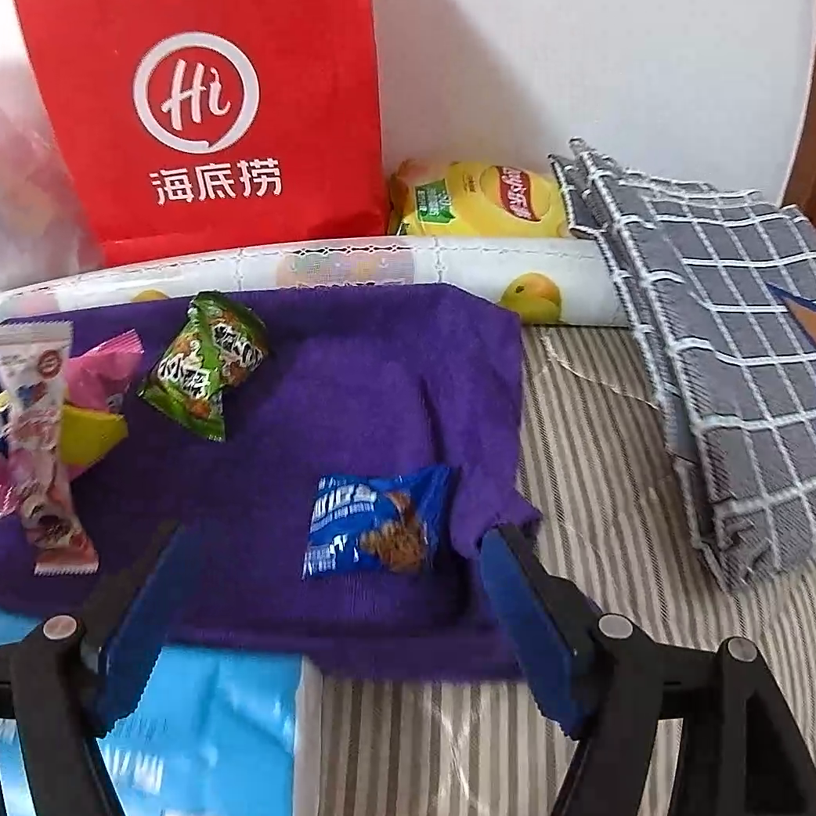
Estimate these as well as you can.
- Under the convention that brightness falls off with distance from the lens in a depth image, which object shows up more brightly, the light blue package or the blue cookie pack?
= the light blue package
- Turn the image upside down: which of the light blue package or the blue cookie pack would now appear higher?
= the light blue package
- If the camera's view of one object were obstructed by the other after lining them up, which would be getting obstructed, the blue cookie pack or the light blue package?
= the blue cookie pack
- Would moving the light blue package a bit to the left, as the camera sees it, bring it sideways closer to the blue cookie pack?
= no
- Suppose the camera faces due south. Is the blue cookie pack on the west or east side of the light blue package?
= west
